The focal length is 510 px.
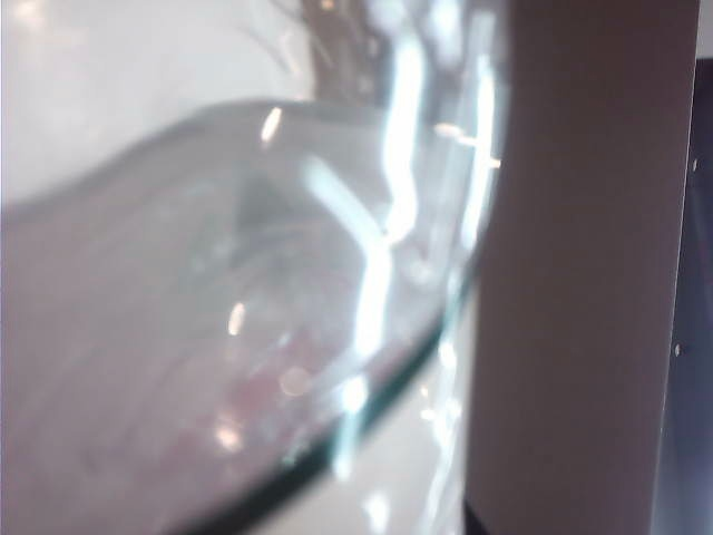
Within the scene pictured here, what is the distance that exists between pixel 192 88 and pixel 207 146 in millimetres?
42

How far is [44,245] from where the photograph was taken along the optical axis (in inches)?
12.14

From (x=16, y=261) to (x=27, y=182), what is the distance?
0.156 feet

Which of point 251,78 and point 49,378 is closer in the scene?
point 49,378

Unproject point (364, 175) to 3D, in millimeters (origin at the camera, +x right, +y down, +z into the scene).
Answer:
(2, -84, 470)

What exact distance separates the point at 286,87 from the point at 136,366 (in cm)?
25.3

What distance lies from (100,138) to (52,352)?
139mm

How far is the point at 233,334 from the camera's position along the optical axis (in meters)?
0.345

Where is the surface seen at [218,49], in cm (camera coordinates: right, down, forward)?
(-10.9, -16.3, 38.5)

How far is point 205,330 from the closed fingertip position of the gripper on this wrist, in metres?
0.259

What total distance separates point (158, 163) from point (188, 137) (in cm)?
3.2

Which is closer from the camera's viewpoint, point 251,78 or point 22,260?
point 22,260

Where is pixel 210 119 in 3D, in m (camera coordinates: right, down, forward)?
(-0.116, -0.111, 0.387)

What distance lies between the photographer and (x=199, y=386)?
1.048 ft

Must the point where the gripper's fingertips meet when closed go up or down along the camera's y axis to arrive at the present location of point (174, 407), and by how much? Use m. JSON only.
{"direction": "down", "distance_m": 0.048}

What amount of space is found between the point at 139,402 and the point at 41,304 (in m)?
0.081

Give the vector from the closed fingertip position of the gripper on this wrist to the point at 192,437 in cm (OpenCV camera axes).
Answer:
(-9.4, 6.6, 21.0)

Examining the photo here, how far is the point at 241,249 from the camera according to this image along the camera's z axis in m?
0.375

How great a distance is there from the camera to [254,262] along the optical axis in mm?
376

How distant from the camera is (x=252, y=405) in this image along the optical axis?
334 mm

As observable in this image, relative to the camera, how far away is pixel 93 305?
0.312 metres

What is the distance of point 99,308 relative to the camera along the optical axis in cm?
31.3

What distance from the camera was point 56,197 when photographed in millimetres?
315
